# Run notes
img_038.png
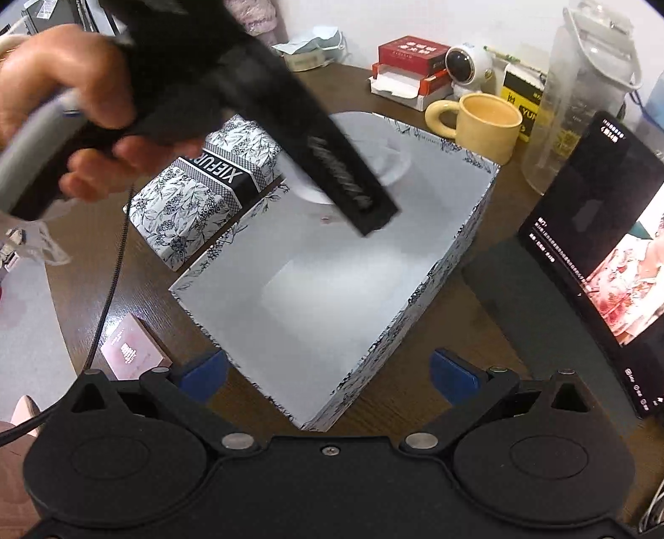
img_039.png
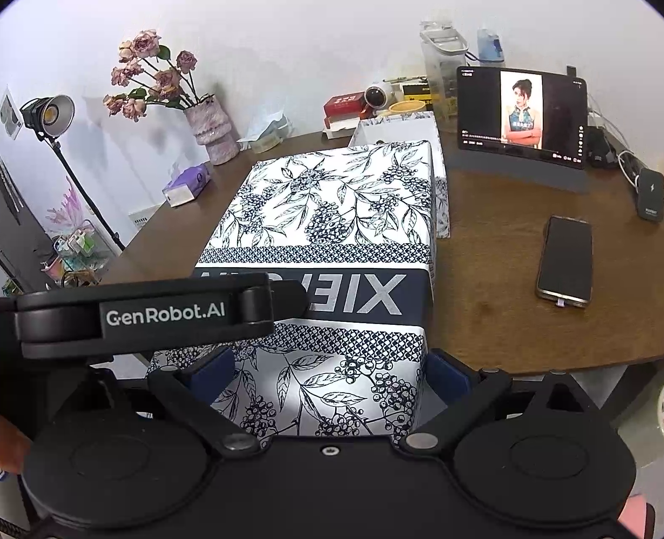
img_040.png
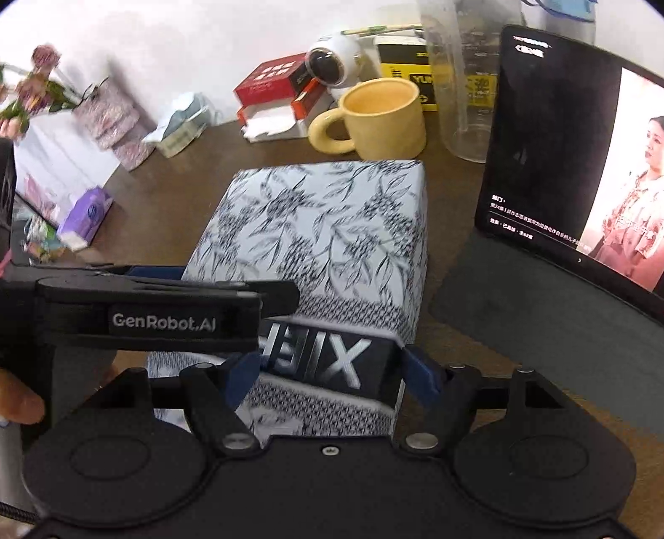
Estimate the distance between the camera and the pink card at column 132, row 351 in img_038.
30.9 cm
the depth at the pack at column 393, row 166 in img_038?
17.7 cm
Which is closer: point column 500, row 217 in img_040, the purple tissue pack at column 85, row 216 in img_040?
point column 500, row 217 in img_040
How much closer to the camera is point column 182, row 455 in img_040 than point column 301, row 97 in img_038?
3.6 cm
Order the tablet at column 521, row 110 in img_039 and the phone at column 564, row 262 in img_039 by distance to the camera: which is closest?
the phone
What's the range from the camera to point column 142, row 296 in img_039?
6.4 cm
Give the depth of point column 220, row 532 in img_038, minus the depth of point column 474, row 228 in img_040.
-25.2 cm
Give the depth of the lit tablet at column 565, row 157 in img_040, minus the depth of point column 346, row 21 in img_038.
-36.3 cm
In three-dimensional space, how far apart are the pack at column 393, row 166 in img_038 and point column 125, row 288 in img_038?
40.3 cm
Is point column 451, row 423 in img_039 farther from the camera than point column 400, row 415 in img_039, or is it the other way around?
point column 400, row 415 in img_039
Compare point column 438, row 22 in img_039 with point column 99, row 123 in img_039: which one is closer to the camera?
point column 438, row 22 in img_039
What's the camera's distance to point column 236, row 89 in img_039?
91.9 cm
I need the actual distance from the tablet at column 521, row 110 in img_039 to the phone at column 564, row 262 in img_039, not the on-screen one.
37.7 cm
